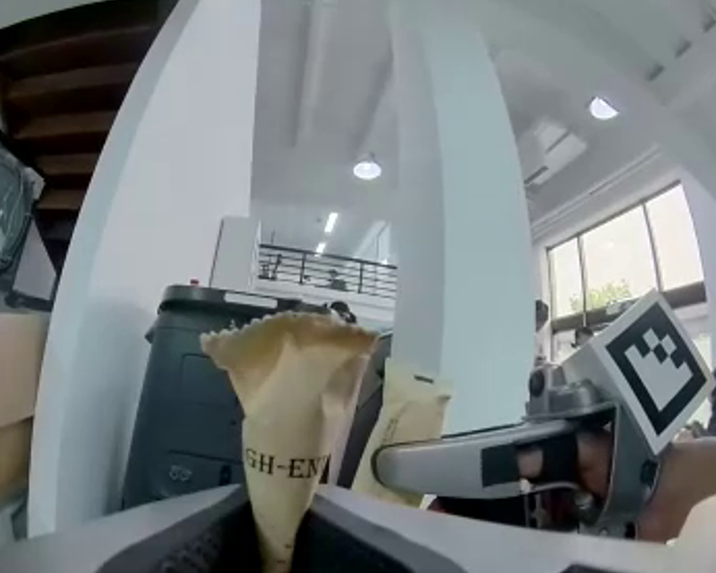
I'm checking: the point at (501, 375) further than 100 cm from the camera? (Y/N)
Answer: N
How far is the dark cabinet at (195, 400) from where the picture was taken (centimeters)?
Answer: 65 cm
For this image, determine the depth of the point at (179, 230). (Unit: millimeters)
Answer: 1205 mm
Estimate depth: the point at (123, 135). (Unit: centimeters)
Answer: 71 cm
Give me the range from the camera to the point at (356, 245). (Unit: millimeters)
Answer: 6468 mm
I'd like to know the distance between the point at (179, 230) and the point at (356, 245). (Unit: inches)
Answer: 210 in
